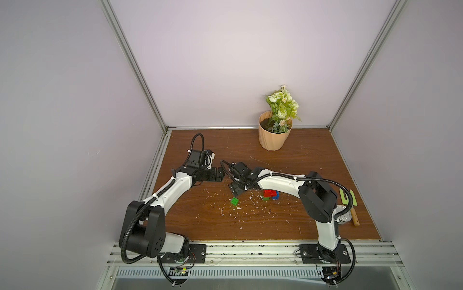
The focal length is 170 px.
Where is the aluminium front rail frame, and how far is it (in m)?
(241, 255), 0.762 m
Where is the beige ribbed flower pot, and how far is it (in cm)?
(270, 141), 100.3 cm
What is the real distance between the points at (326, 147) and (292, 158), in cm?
25.7
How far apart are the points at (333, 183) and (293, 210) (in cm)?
46.0
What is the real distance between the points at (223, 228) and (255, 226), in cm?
15.1
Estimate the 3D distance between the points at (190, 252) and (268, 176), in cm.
48.8
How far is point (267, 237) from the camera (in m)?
0.790
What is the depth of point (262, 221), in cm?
83.6
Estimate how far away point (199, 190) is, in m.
0.947
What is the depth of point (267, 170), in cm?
65.7
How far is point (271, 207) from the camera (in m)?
0.878
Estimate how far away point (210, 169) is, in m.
0.804
